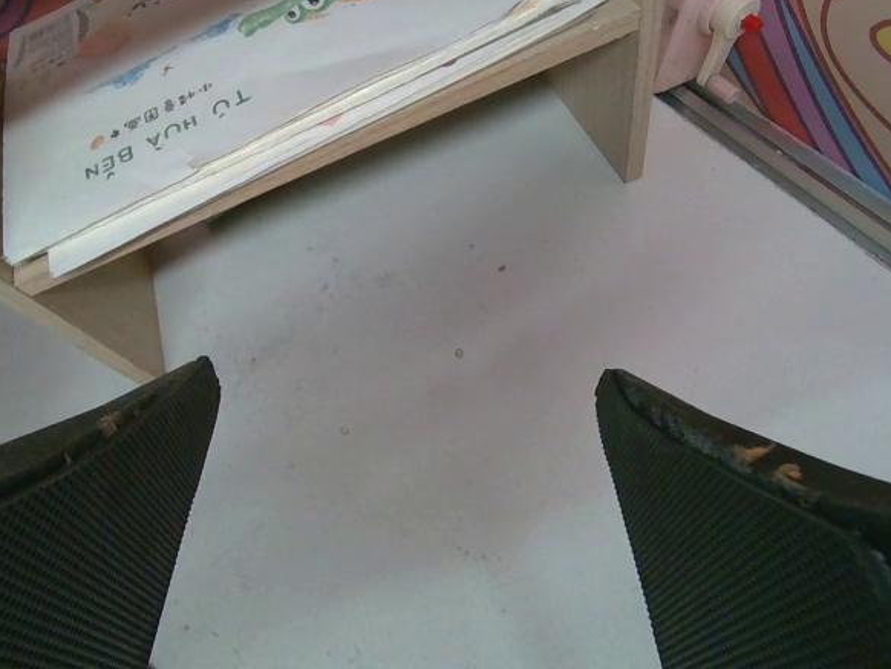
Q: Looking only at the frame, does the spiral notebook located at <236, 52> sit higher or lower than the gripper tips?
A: higher
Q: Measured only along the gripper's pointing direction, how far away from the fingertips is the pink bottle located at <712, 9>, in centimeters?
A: 28.9
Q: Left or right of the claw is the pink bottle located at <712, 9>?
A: right
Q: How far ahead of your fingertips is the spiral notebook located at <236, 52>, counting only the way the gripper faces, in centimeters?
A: 19.8
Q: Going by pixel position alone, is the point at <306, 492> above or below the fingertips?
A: below
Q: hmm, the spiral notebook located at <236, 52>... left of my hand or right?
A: left
